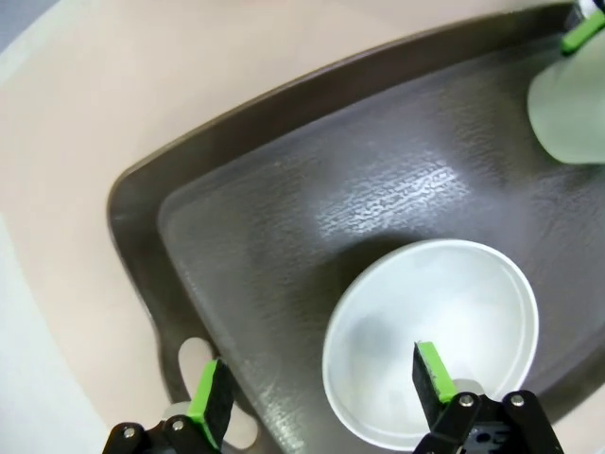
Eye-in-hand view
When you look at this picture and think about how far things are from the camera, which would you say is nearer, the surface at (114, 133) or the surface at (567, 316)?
the surface at (114, 133)

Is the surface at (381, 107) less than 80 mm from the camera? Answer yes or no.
no

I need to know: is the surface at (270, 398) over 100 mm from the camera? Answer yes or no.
yes

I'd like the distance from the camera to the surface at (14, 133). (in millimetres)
176 mm

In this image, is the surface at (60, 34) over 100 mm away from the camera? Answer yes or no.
yes

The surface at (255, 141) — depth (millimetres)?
187 mm

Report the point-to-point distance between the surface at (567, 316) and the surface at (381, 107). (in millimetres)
231 mm

